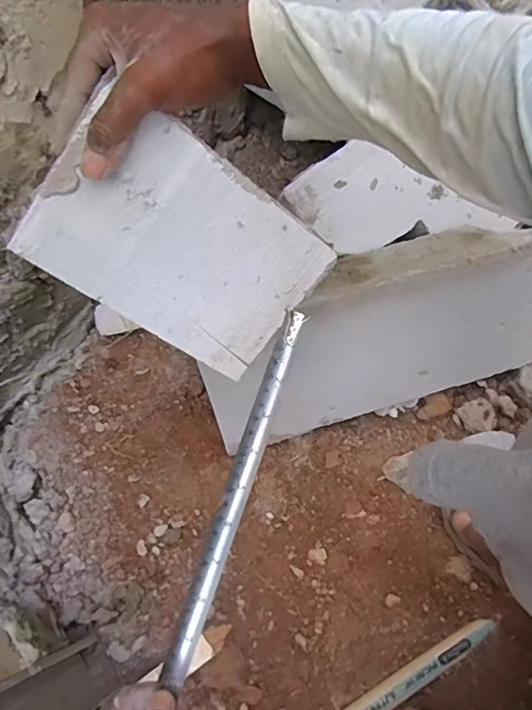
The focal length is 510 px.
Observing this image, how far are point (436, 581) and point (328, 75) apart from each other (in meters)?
0.56

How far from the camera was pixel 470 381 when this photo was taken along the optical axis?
678 millimetres

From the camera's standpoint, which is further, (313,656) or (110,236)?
(313,656)

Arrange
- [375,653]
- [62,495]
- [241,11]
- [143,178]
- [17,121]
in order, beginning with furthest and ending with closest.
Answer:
[62,495] > [375,653] > [17,121] > [143,178] > [241,11]

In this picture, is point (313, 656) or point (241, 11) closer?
point (241, 11)

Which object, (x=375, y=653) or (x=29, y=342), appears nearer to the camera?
(x=375, y=653)

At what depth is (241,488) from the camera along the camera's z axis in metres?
0.33

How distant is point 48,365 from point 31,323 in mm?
77

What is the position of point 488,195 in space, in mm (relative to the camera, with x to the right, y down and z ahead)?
(143, -102, 329)

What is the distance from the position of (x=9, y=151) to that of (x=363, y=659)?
0.68 metres

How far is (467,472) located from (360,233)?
1.315 feet

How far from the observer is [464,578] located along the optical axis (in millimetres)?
610

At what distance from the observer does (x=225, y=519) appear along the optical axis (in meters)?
0.33

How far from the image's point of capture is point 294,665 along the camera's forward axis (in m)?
0.59

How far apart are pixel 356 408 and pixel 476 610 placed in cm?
27.4

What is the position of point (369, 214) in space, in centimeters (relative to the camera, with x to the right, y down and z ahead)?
(12.9, -17.4, 63.6)

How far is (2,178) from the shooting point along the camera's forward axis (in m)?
0.54

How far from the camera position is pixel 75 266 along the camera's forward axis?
0.36m

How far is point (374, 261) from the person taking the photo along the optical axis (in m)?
0.59

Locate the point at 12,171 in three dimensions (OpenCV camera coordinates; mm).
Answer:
(-269, -194, 539)

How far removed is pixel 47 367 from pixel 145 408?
147 millimetres

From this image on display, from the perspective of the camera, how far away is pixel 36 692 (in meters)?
0.47

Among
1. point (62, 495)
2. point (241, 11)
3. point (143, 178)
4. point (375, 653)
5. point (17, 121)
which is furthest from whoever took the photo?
point (62, 495)
